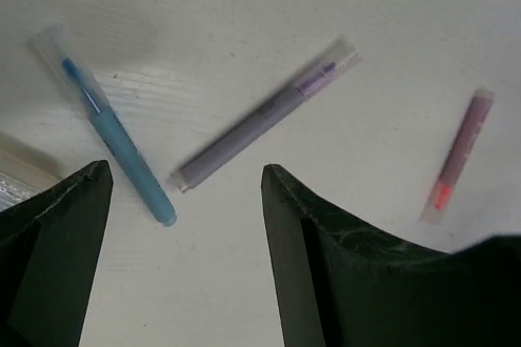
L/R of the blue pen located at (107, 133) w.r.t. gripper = left
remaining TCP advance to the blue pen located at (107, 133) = 3.2 centimeters
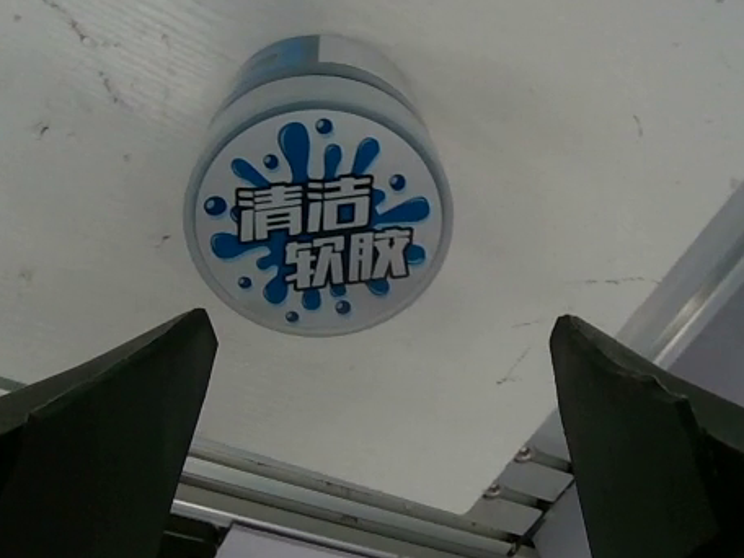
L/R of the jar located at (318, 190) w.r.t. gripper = left
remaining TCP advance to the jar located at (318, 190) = 2.3 centimeters
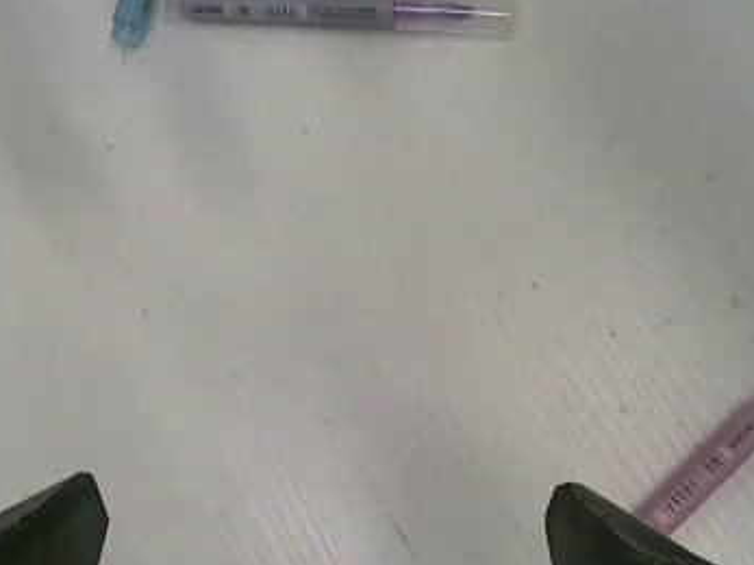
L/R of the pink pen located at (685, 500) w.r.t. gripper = right
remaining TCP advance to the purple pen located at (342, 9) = 19.9 centimeters
